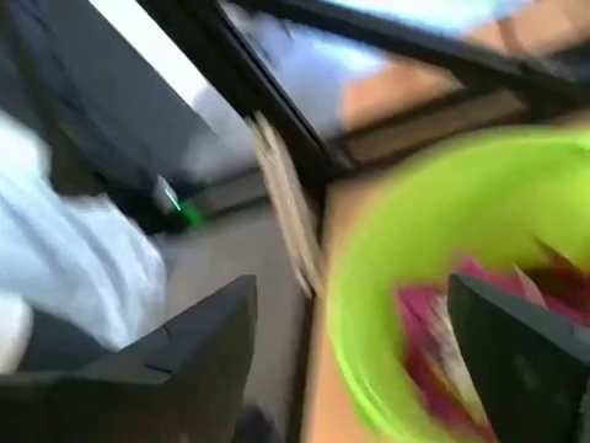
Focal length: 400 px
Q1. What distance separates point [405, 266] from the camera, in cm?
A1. 21.0 cm

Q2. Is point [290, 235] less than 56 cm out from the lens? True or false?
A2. true

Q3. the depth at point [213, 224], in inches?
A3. 19.7 in

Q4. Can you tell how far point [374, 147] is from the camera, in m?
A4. 0.391 m

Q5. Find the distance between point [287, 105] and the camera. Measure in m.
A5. 0.339 m

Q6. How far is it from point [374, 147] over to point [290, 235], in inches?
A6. 4.9 in

